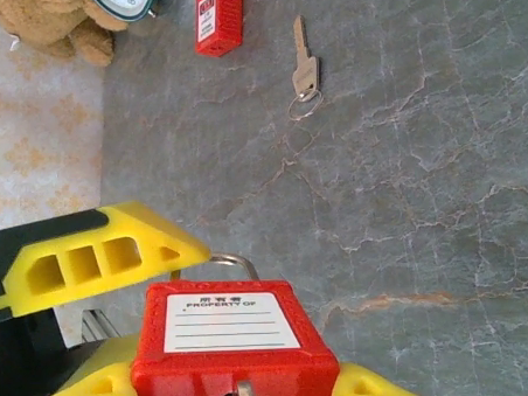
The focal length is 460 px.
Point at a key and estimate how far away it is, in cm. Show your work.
Position in the image: (305, 78)
Edges: (305, 32), (305, 101)
Size in pixels = 101 - 32 = 69 px
Real size ≈ 4.1 cm
Depth = focal length · real size / size in pixels = 460 · 4.1 / 69 = 27.3 cm
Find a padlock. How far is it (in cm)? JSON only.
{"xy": [220, 0], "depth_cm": 31.9}
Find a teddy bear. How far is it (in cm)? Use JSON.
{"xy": [62, 23], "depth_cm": 55.1}
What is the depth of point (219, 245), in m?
0.360
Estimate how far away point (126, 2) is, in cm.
44.9
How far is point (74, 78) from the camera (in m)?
0.695
